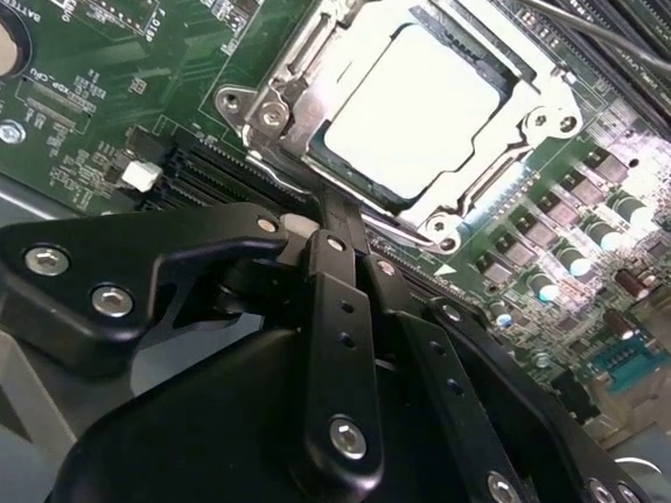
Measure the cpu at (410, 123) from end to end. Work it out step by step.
Physical size ≈ 4.4 cm
Endpoints: (370, 179), (460, 57)
Apparent size = √((460 - 370)² + (179 - 57)²) = 152 px
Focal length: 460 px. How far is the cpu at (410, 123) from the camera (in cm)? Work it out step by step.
Distance from the camera = focal length · physical size / apparent size = 460 · 4.4 / 152 = 13.3 cm
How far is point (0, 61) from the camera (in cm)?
12.9
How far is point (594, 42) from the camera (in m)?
0.137
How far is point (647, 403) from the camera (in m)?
0.197
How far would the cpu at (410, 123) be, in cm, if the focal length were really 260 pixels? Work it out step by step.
Distance from the camera = focal length · physical size / apparent size = 260 · 4.4 / 152 = 7.5 cm
